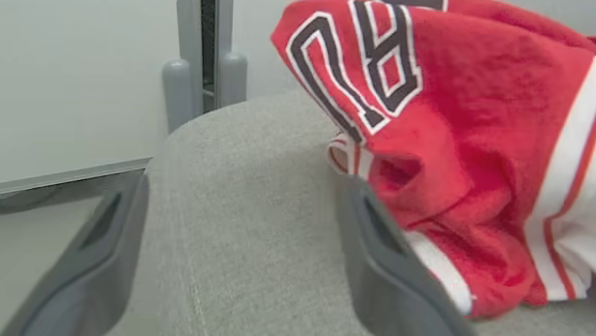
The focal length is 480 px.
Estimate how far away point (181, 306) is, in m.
0.257
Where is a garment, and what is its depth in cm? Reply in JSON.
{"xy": [557, 172], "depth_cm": 18.5}
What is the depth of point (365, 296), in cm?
8.5
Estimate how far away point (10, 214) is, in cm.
74.5
